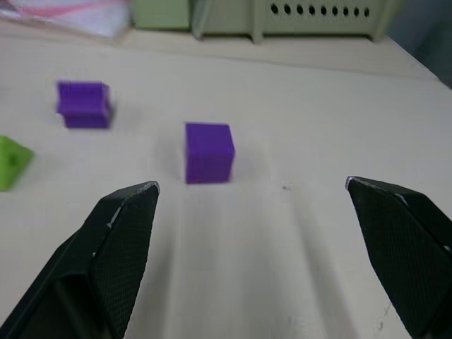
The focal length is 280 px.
Input: Seen from the camera, does reaching the lime green block seen at 16,157 from its right put the hand between the small purple plastic block seen at 210,151 and the lime green block seen at 16,157?
Output: Yes
Input: In standard pixel coordinates, does the small purple plastic block seen at 210,151 have a smaller x-coordinate than the lime green block seen at 16,157?
Output: No
